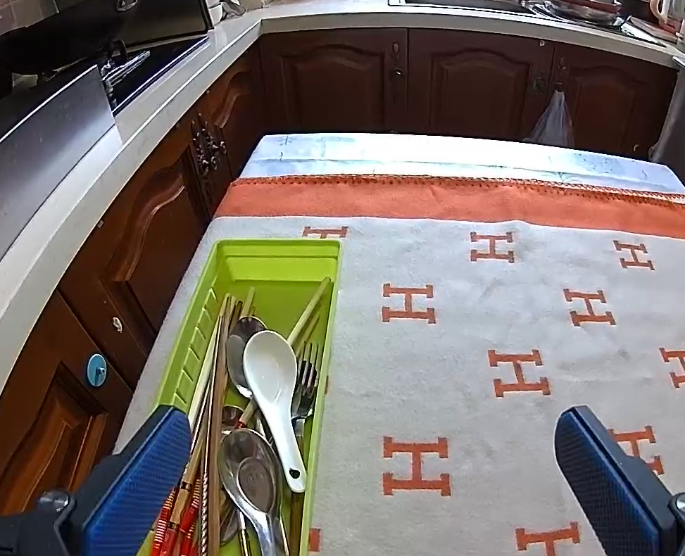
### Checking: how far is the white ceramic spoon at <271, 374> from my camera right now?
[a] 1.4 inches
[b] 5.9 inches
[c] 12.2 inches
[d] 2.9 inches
c

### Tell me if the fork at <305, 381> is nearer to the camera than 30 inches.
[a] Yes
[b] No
a

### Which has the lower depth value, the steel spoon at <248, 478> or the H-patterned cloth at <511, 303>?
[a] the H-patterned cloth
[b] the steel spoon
b

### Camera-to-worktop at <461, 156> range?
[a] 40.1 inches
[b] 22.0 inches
b

